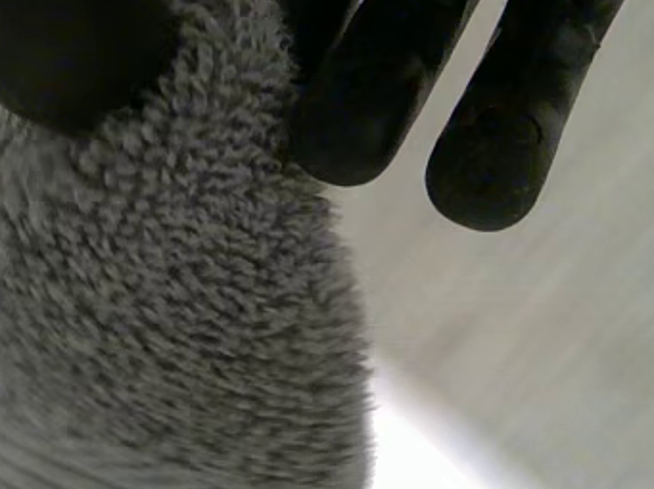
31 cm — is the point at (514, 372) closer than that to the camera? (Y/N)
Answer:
N
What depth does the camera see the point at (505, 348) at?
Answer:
Roughly 68.8 cm from the viewpoint.
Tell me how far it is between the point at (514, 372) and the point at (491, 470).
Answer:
My estimate is 8.8 cm.
